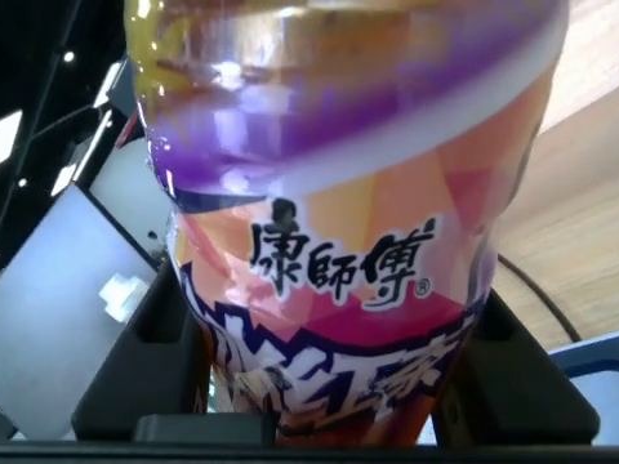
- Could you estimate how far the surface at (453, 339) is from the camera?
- ~7.6 centimeters
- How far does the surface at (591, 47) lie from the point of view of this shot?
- ~40.4 centimeters
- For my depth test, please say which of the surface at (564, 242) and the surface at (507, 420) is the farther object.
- the surface at (564, 242)
